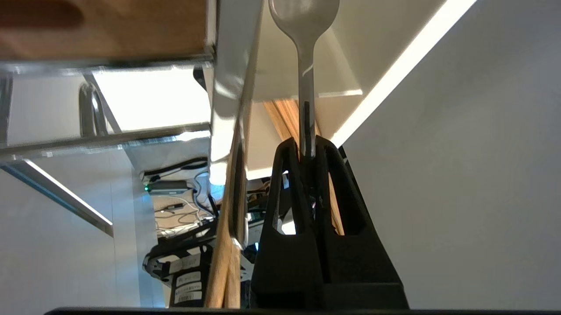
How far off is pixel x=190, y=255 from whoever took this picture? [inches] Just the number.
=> 16.7
